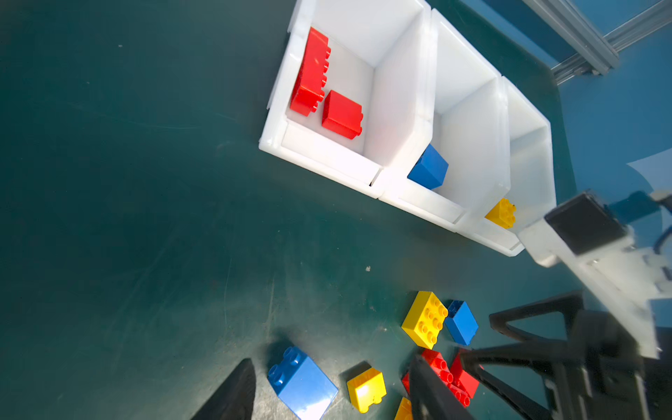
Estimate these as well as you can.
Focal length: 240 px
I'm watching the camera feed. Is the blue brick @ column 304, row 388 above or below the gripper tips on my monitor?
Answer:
below
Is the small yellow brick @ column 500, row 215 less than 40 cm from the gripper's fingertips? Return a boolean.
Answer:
true
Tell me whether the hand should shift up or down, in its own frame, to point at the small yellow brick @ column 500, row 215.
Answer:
down
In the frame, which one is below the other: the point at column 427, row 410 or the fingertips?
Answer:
the point at column 427, row 410
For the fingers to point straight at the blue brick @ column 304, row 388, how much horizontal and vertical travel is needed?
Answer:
2.0 cm left, then 9.1 cm down
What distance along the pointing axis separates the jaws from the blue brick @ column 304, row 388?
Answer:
3.7 cm
